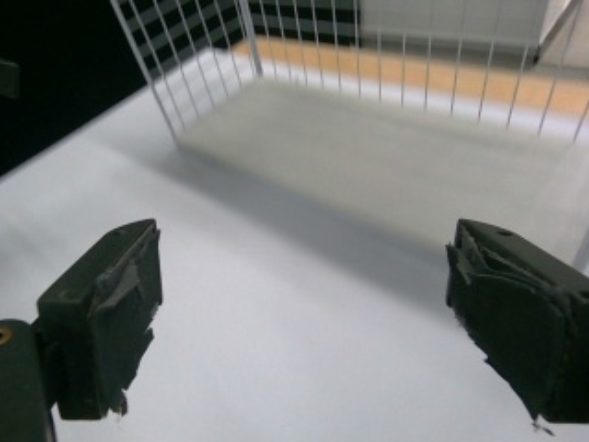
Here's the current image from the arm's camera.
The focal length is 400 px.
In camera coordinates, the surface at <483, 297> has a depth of 0.084 metres.
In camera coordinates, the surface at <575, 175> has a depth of 0.315 metres.
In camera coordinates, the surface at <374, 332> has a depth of 0.271 metres.
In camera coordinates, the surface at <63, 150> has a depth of 0.502 metres.
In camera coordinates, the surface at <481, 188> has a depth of 0.322 metres.
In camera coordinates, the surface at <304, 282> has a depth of 0.307 metres.
